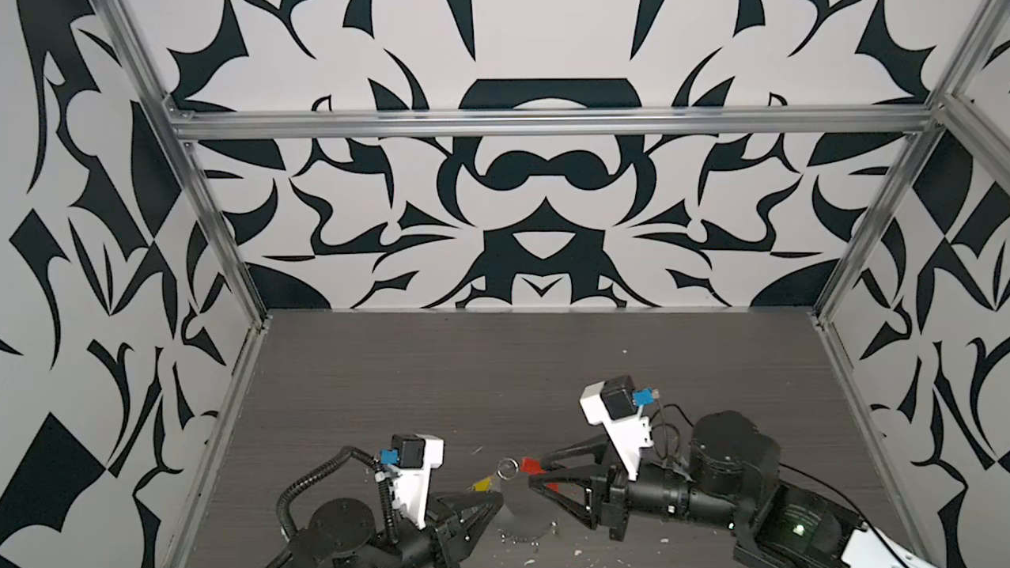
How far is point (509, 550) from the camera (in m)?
0.92
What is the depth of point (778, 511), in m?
0.53
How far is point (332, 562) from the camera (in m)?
0.51
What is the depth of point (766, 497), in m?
0.52
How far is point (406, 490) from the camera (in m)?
0.60
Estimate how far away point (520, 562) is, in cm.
89.7
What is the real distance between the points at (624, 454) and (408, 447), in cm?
21.4
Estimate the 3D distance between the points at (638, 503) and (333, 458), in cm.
28.0
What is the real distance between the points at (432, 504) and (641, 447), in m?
0.22
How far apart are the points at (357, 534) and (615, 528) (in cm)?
23.2
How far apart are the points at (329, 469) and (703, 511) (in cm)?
33.1
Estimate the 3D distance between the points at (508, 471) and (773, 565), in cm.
29.0
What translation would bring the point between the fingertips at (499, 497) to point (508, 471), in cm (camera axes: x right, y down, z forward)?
1.1, -2.9, 0.0
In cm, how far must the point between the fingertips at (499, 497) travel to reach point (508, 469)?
3.3
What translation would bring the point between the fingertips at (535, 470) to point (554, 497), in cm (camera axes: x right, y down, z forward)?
1.7, 2.4, -2.3
